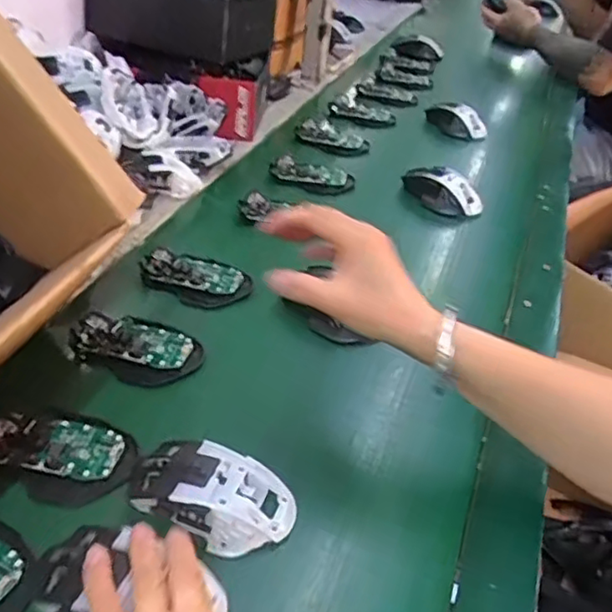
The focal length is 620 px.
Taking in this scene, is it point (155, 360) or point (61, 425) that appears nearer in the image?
point (61, 425)

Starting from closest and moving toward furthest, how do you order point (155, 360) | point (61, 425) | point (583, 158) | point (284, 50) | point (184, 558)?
1. point (184, 558)
2. point (61, 425)
3. point (155, 360)
4. point (284, 50)
5. point (583, 158)

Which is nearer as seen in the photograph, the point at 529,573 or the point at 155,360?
the point at 529,573

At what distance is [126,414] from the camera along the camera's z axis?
1.625 ft

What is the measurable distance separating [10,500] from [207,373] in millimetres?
180

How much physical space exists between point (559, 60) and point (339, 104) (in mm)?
586

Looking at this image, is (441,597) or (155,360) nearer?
(441,597)

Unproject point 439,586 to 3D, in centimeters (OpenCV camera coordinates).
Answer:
(8.9, 18.6, 41.0)

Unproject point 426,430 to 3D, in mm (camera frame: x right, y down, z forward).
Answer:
(100, 103, 507)

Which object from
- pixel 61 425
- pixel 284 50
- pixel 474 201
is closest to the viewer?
pixel 61 425

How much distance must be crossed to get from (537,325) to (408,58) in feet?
2.959

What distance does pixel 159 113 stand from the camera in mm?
840

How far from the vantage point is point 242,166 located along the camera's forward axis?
0.937 metres

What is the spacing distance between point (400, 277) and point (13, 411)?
1.001 feet

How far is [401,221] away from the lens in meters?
0.805

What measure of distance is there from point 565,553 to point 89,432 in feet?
2.026

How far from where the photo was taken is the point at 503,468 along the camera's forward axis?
1.587 ft

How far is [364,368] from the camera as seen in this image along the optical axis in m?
0.559

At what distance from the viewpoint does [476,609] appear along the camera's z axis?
0.391m

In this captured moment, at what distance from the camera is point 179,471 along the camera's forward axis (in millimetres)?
413

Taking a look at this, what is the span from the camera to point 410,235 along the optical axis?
79.2 centimetres

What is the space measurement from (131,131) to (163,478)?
0.504 m

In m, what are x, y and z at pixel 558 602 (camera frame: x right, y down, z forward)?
(0.254, 0.298, 0.619)
